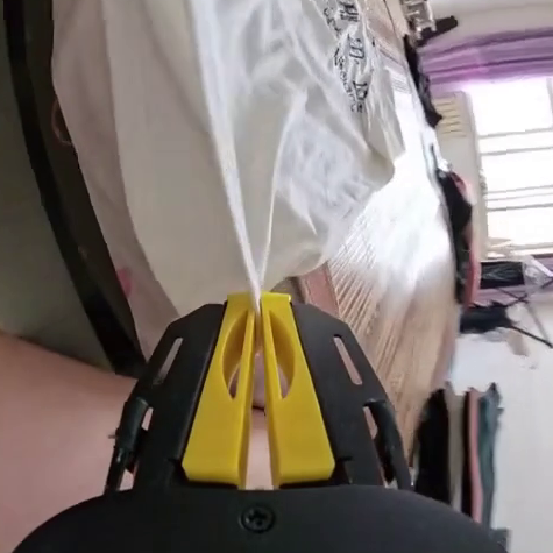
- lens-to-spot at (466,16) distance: 359 cm.
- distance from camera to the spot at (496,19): 339 cm.
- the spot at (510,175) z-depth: 460 cm.
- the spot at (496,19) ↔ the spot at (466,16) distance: 50 cm.
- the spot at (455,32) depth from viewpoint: 378 cm.
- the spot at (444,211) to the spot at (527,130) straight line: 472 cm.
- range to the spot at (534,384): 341 cm.
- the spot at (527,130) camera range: 414 cm.
